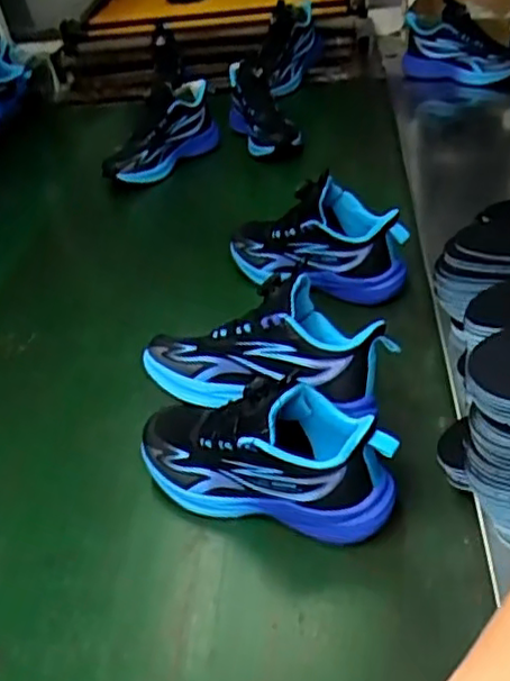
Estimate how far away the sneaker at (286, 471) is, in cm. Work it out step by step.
Opposite edges: (141, 433), (397, 488)
Physical size parallel to the image plane: about 23.4 cm
Size in pixels = sqrt((397 - 141)^2 + (488 - 433)^2) = 262 px
Focal length: about 710 px
Depth = focal length * physical size / size in pixels = 710 * 23.4 / 262 = 63.4 cm
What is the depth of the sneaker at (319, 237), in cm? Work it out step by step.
Opposite edges: (231, 238), (409, 237)
Physical size parallel to the image plane: about 22.0 cm
Size in pixels = sqrt((409 - 231)^2 + (238 - 237)^2) = 178 px
Depth = focal length * physical size / size in pixels = 710 * 22.0 / 178 = 87.8 cm
